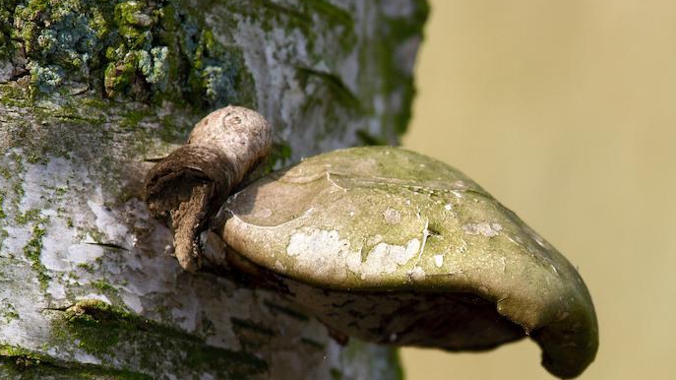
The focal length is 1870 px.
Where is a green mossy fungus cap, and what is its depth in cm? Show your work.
Position in the image: (412, 257)
Edge pixels: (231, 197), (593, 322)
Size in pixels = √((593 − 231)² + (322 − 197)²) = 383 px
Physical size ≈ 12.0 cm
Depth = focal length × physical size ÷ size in pixels = 1870 × 12.0 ÷ 383 = 58.6 cm
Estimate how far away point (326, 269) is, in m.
0.576
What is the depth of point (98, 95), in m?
0.602
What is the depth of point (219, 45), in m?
0.641
